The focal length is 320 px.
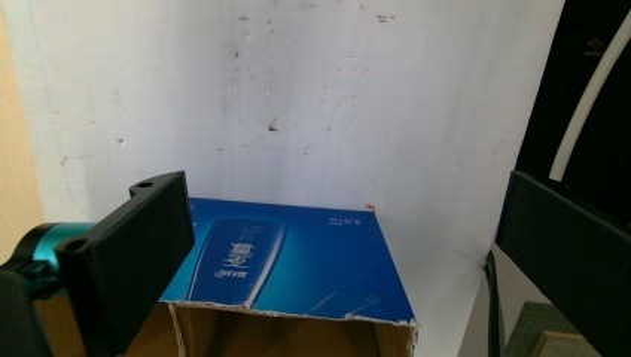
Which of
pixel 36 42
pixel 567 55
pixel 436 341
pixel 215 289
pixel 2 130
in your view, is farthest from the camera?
pixel 436 341

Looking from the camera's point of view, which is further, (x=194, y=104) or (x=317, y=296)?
(x=194, y=104)

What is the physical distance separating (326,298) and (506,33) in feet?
0.941

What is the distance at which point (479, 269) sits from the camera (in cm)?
38.0

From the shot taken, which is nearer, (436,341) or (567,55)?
(567,55)

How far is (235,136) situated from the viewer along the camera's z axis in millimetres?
326

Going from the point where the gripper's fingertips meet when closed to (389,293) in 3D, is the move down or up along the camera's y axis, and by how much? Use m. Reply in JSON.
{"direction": "down", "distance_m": 0.071}

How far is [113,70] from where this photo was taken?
30.4cm

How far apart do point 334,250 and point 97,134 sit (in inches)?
10.37

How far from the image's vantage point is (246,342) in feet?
0.971

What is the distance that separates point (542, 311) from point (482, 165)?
1.197 metres

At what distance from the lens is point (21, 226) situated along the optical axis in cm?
35.4

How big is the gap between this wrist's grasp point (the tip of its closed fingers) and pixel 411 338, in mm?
137

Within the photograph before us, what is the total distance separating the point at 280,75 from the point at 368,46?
0.086m

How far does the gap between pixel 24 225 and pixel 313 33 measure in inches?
14.67

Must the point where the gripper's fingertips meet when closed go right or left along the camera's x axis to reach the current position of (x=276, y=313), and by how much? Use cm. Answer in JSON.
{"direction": "left", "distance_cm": 3.3}

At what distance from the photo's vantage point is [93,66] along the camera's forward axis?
303mm

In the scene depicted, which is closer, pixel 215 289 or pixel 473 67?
pixel 215 289

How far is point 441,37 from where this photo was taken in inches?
11.77

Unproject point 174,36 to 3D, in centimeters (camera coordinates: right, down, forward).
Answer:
(-13.0, -13.1, 29.6)

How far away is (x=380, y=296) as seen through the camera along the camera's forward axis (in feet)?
0.708

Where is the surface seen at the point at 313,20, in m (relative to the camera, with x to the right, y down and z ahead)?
(-0.002, -0.144, 0.293)

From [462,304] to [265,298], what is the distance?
0.296m

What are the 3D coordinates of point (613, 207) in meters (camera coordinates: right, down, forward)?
(0.367, 0.036, 0.395)

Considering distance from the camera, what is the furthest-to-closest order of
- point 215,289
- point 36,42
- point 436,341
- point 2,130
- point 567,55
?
point 436,341 → point 567,55 → point 2,130 → point 36,42 → point 215,289

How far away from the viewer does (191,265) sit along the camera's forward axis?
0.752 feet

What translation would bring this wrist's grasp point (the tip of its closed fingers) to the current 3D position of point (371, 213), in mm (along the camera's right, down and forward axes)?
(50, 30, 235)
